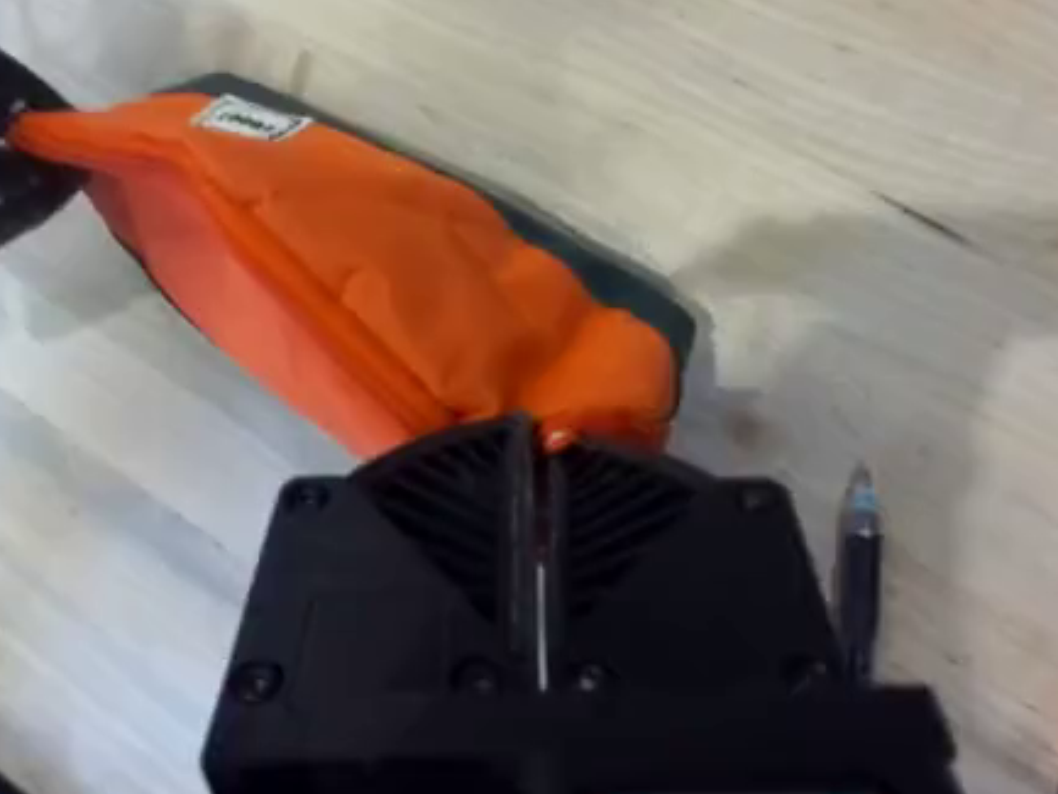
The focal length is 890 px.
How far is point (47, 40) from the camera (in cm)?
35.5
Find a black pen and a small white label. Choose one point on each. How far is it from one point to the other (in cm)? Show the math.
Black pen: pixel (858, 585), depth ≈ 27.8 cm
Small white label: pixel (238, 118), depth ≈ 27.2 cm
Gap in the image plane ≈ 23.9 cm
Depth gap = 27.8 - 27.2 = 0.6 cm
Straight-line distance = √(gap in the image plane² + depth gap²) = √(23.9² + 0.6²) = 23.9 cm
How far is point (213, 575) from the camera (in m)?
0.351
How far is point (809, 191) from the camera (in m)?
0.282
